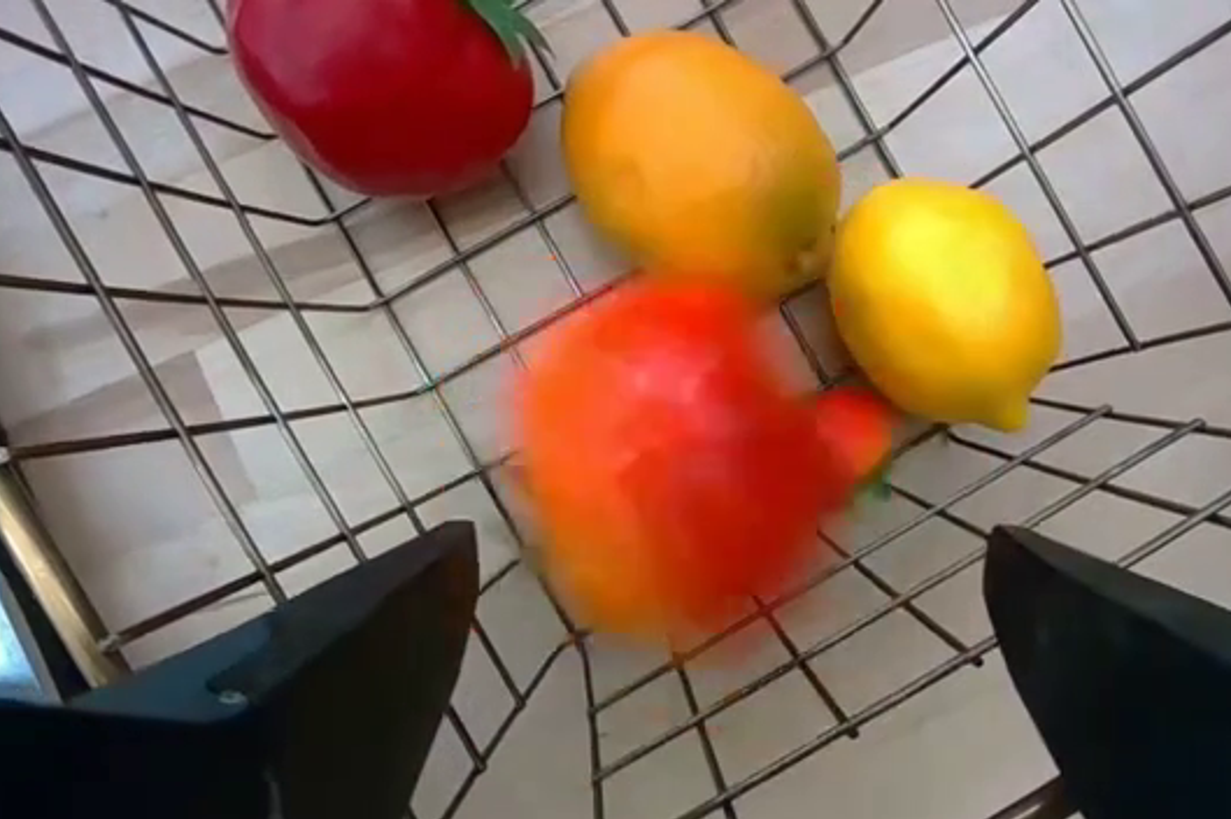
The yellow lemon is approximately 56 mm in width.
The range from the camera to the red tomato is 164 mm.
Measured from the camera, the blurred red-orange fruit is 155 mm away.
